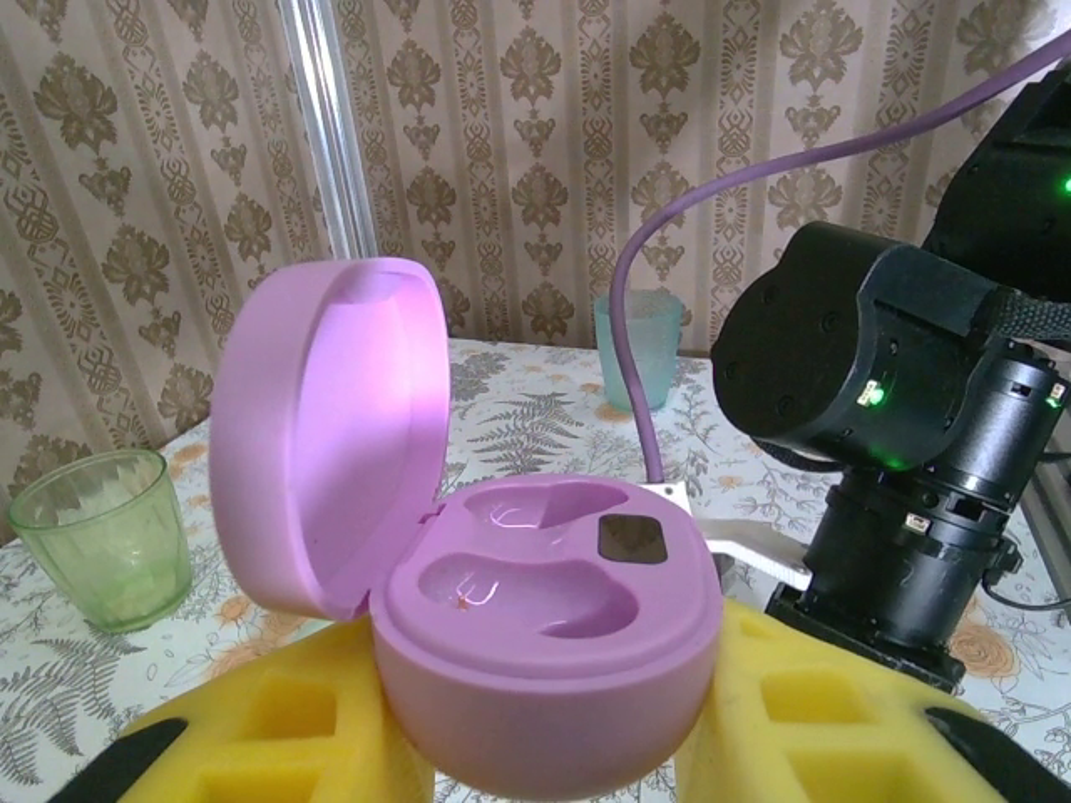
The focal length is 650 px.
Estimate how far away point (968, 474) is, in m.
0.220
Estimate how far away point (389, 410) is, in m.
0.100
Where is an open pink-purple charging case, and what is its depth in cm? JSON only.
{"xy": [536, 670], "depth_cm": 5.7}
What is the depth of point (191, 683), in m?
0.364
